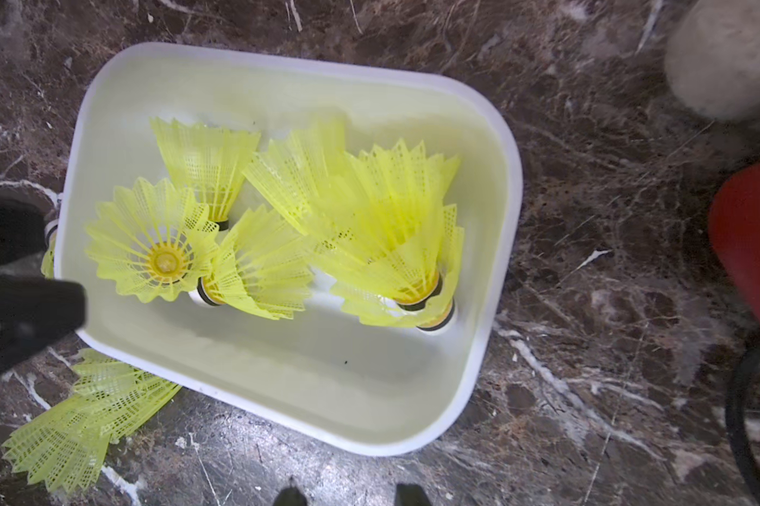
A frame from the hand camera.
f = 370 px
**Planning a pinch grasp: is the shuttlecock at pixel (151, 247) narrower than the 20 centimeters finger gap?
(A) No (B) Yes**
B

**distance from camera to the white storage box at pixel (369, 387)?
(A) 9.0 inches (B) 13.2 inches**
A

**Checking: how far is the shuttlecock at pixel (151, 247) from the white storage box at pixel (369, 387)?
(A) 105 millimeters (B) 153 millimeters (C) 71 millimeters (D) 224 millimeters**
B

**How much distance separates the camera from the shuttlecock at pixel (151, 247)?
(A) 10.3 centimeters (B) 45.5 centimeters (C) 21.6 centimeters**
C

